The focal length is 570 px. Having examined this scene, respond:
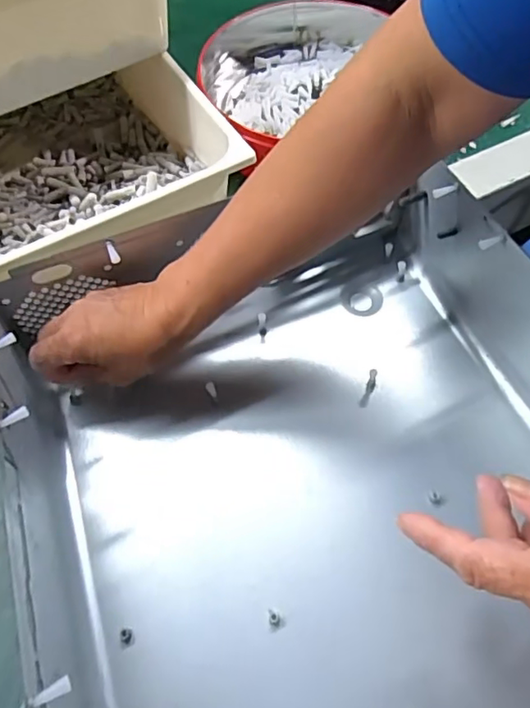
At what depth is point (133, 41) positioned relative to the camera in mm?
454

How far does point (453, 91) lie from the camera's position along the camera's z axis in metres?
0.26

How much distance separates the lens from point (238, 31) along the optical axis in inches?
25.75

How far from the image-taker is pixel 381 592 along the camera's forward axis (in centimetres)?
38.0

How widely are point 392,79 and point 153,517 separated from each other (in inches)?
12.11

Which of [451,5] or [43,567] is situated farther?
[43,567]

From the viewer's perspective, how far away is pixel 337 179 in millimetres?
302

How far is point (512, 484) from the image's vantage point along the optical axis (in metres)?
0.29

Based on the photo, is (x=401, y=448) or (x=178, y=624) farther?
(x=401, y=448)

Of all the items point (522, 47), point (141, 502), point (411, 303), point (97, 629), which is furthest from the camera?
point (411, 303)

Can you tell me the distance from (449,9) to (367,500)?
29.8 centimetres

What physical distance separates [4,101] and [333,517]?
0.40 m

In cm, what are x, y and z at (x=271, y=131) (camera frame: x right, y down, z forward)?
(0.7, -24.3, 58.7)

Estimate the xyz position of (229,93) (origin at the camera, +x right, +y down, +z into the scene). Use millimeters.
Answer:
(-40, -299, 610)

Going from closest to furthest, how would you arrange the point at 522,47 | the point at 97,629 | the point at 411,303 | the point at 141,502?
the point at 522,47 < the point at 97,629 < the point at 141,502 < the point at 411,303

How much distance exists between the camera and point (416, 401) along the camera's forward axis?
0.44 m

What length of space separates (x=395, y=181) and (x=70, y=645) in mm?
318

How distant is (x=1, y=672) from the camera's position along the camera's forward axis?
364 millimetres

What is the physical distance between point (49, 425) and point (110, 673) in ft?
0.51

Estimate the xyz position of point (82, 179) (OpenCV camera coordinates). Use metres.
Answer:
(-0.174, -0.168, 0.517)

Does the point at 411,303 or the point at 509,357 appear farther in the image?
the point at 411,303

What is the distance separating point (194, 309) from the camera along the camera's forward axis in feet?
1.18

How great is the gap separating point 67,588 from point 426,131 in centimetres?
33.5
